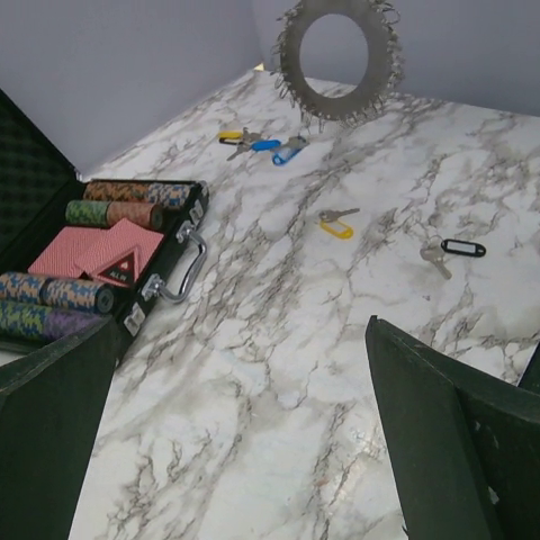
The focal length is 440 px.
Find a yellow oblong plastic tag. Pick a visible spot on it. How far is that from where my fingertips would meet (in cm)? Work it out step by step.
Where the fingertips would meet: at (240, 331), depth ≈ 14.9 cm
Yellow oblong plastic tag: at (348, 231), depth ≈ 55.2 cm
Forward = object depth - fingertip depth = 55.2 - 14.9 = 40.3 cm
Right of the fingertips ≈ 11.7 cm
Down from the fingertips ≈ -7.4 cm
Straight-line distance = √(forward² + right² + down²) = √(40.3² + 11.7² + (-7.4)²) = 42.6 cm
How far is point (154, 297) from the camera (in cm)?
50.7
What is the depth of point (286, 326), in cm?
46.6
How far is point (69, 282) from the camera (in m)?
0.50
